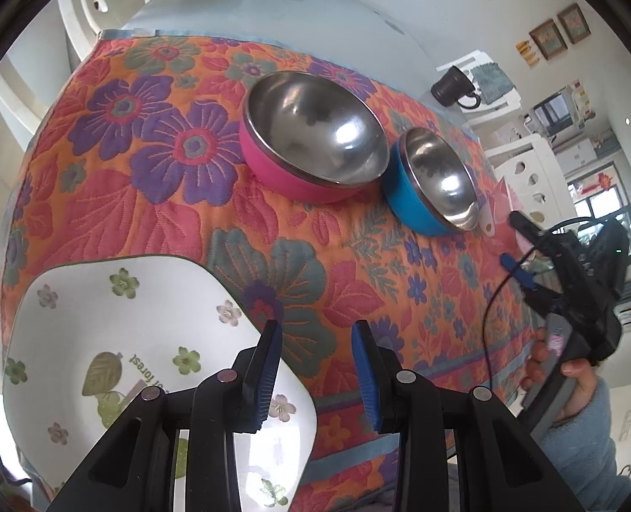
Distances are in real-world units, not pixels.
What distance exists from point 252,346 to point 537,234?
0.781ft

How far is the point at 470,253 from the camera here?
0.31 meters

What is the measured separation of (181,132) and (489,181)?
1.738ft

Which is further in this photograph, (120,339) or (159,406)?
(120,339)

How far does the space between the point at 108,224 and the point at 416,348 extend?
284mm

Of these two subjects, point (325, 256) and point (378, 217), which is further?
point (378, 217)

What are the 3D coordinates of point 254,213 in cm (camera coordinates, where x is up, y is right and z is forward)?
(3.3, -4.6, 19.3)

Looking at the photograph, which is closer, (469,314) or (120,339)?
(120,339)

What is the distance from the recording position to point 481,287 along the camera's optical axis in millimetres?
307

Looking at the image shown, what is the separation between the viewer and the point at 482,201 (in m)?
0.38

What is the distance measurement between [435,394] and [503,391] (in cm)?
37.8

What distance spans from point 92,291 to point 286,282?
133 millimetres

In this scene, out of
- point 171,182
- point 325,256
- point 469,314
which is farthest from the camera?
point 469,314

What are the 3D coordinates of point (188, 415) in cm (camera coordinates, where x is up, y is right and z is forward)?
(-4.9, -3.9, 6.2)

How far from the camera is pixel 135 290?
0.11 meters

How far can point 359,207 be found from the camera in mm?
240

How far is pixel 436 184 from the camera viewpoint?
0.26 meters

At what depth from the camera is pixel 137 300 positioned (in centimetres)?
11.4

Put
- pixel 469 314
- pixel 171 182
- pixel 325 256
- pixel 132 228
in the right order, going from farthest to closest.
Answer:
pixel 469 314 > pixel 325 256 > pixel 171 182 > pixel 132 228

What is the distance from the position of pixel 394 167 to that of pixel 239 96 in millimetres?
166

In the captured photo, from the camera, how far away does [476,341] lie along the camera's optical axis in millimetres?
274

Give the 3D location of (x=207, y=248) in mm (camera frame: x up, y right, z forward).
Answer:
(5, -74, 169)

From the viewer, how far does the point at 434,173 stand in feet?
0.84
